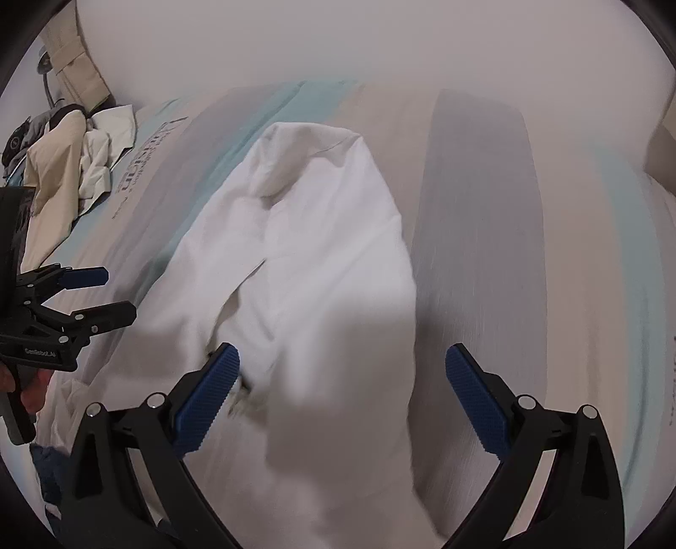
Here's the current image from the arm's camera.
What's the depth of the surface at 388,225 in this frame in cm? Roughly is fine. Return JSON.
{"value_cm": 22}
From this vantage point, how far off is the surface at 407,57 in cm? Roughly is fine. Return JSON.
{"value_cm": 34}
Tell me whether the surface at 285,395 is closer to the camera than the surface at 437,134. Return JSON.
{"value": true}
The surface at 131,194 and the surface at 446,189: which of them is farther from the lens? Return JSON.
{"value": "surface at 131,194"}
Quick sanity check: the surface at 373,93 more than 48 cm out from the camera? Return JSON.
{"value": false}
